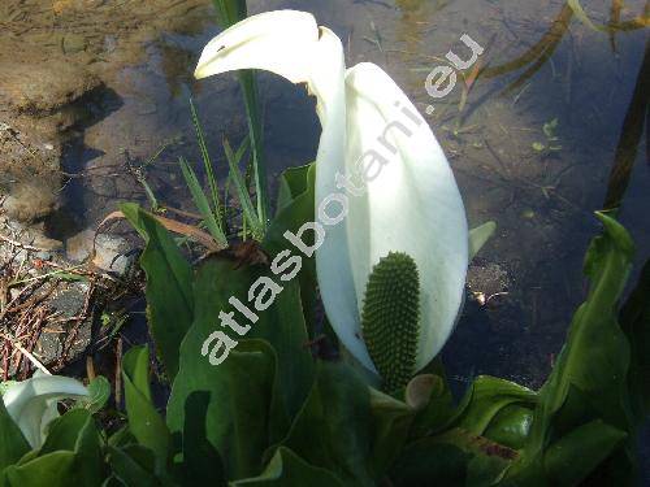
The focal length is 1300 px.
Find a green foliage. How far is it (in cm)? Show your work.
Position in the image: (165, 287)
Opposite edges: (148, 213), (173, 377)
Size in pixels = √((173 − 148)² + (377 − 213)²) = 166 px
True size ≈ 9.8 cm
Distance from the camera = focal length × true size ÷ size in pixels = 1300 × 9.8 ÷ 166 = 76.7 cm
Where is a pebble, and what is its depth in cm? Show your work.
Position in the image: (103, 251)
Opposite edges: (66, 242), (133, 260)
Size in pixels = √((133 − 66)² + (260 − 242)²) = 69 px
True size ≈ 5.8 cm
Distance from the camera = focal length × true size ÷ size in pixels = 1300 × 5.8 ÷ 69 = 109.3 cm
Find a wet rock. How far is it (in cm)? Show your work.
Position in the image: (68, 330)
Opposite edges: (56, 361), (82, 283)
Size in pixels = √((82 − 56)² + (361 − 283)²) = 82 px
True size ≈ 6.5 cm
Distance from the camera = focal length × true size ÷ size in pixels = 1300 × 6.5 ÷ 82 = 103.0 cm
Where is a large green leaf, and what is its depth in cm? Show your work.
Position in the image: (291, 222)
Opposite edges: (290, 169), (311, 337)
Size in pixels = √((311 − 290)² + (337 − 169)²) = 169 px
True size ≈ 9.9 cm
Distance from the camera = focal length × true size ÷ size in pixels = 1300 × 9.9 ÷ 169 = 76.2 cm
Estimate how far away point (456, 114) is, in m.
1.213
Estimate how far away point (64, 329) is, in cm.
103.2
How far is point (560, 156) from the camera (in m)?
1.170
